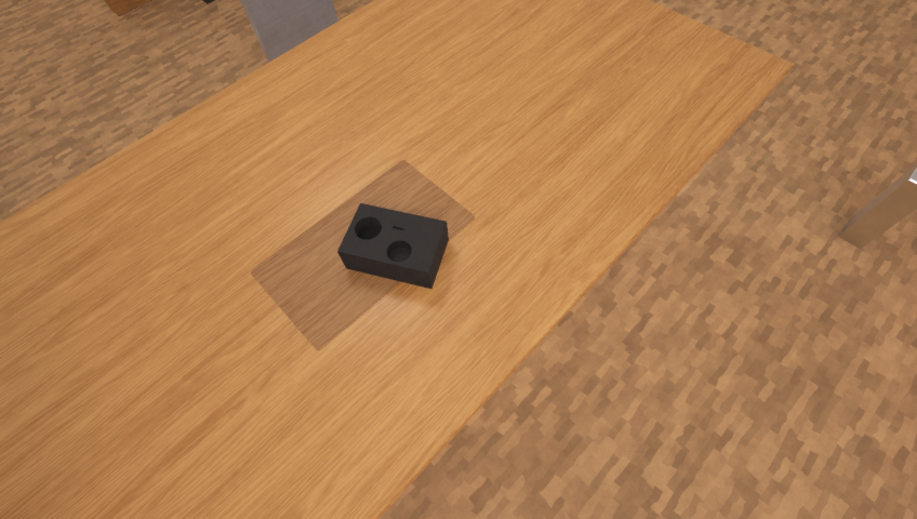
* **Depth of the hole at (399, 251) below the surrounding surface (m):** 0.021
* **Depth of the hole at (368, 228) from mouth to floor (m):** 0.035
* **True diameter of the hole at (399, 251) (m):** 0.040
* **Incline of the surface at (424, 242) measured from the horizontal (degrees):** 0
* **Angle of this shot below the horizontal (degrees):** 60
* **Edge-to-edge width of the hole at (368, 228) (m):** 0.044
